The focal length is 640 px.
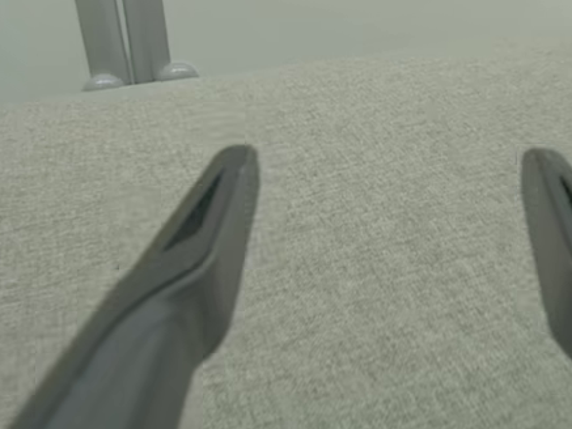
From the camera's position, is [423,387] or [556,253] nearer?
[556,253]

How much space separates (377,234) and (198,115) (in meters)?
0.114

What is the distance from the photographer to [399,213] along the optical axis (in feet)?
0.675

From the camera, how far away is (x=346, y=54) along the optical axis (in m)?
0.695

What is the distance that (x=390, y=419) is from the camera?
14.7 centimetres

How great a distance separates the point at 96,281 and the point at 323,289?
63 mm

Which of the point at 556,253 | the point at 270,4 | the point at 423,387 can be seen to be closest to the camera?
the point at 556,253

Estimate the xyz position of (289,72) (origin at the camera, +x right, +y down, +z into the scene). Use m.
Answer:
(0.002, -0.071, 0.317)

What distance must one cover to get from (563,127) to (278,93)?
0.417 ft

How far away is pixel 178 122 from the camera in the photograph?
0.273 m

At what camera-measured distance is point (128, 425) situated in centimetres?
6.8

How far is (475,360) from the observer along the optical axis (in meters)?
0.157

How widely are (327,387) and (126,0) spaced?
0.527m

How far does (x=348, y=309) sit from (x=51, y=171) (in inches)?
5.03

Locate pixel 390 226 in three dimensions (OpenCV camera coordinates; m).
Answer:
(0.033, 0.004, 0.200)

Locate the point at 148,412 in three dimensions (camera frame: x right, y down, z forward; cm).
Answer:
(-1.4, 2.0, 7.1)

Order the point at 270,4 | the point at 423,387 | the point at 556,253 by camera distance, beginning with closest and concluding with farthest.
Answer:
the point at 556,253 → the point at 423,387 → the point at 270,4

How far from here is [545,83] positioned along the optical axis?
289mm

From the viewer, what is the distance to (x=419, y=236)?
0.643ft

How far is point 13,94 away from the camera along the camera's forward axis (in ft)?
2.025

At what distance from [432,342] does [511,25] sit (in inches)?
26.63

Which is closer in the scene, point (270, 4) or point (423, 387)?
point (423, 387)
